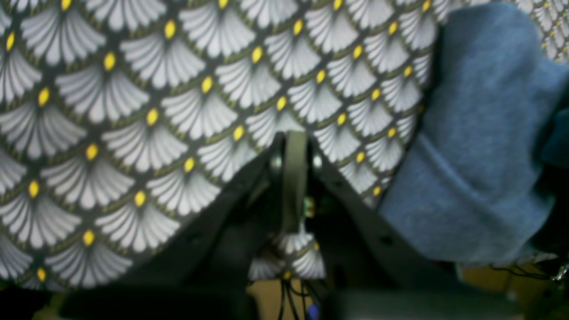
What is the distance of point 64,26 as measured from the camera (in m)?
0.092

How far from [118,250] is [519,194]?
21.6cm

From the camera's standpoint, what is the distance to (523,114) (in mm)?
132

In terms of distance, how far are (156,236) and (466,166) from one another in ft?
0.551

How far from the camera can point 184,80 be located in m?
0.107

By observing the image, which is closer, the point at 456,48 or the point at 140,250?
the point at 140,250

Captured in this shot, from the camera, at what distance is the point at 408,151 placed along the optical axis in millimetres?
155

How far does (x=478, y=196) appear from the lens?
13.4 cm

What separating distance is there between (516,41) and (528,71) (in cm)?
1.9

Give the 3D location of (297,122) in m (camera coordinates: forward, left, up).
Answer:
(0.130, -0.004, 0.022)

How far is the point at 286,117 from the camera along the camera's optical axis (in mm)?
127

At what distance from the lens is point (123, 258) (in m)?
0.111

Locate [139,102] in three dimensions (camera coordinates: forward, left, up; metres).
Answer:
(0.103, 0.064, 0.026)

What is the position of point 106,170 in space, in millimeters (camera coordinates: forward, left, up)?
(104, 79, -4)

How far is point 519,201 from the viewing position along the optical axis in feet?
0.460

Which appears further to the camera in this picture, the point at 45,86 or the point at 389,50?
the point at 389,50

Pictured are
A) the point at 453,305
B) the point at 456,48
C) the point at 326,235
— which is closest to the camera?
the point at 453,305

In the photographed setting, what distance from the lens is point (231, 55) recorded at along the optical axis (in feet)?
0.366

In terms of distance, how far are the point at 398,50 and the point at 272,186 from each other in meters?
0.113

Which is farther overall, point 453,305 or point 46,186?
point 46,186

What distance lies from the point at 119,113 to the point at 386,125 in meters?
0.139

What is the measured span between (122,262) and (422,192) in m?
0.163

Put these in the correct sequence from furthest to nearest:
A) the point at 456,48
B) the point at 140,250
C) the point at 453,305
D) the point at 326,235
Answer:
the point at 456,48
the point at 140,250
the point at 326,235
the point at 453,305
